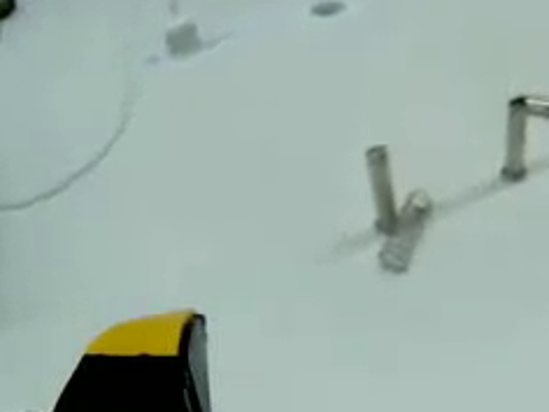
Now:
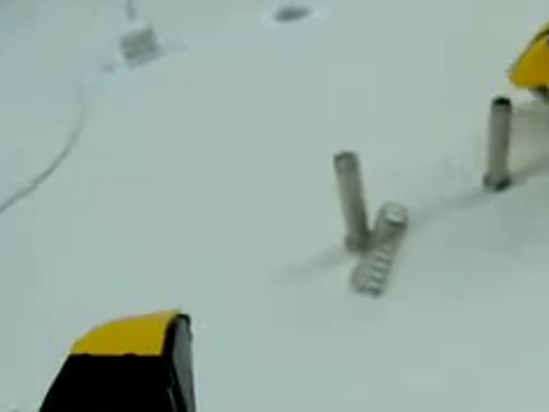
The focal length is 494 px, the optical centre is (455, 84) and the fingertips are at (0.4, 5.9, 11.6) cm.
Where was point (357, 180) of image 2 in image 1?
[386, 170]
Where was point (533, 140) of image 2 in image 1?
[548, 135]
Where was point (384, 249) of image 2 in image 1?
[410, 232]
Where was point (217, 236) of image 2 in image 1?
[255, 220]
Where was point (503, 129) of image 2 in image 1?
[520, 125]
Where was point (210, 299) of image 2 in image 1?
[243, 281]
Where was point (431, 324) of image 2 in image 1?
[448, 301]
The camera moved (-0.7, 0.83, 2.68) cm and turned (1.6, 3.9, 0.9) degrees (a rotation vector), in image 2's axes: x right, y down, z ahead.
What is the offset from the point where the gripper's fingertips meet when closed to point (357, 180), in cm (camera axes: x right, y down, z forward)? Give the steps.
In image 1: (386, 170)
Lens distortion: small
Without the rotation = (386, 170) rotated by (-1.6, -3.9, -0.9) degrees = (352, 187)
Shift in y = 187 - 180 = 7 px, too small to triangulate
Depth by eye ≈ 22.4 cm
Right of the camera ≈ -4.6 cm
Down from the camera ≈ 4.5 cm
From the fingertips = (right, down, depth) - fingertips = (-4.6, 4.5, 22.4) - (0.4, 5.9, 11.6) = (-5.0, -1.4, 10.8) cm
Between the fingers? no
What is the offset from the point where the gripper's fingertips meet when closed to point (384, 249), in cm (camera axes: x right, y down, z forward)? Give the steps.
In image 1: (410, 232)
Lens distortion: small
Without the rotation = (410, 232) rotated by (-1.6, -3.9, -0.9) degrees = (378, 249)
Shift in x = 378 - 384 = -6 px, too small to triangulate
Depth by eye ≈ 24.7 cm
Right of the camera ≈ -3.7 cm
Down from the camera ≈ 8.6 cm
From the fingertips = (right, down, depth) - fingertips = (-3.7, 8.6, 24.7) - (0.4, 5.9, 11.6) = (-4.1, 2.7, 13.1) cm
Between the fingers? no
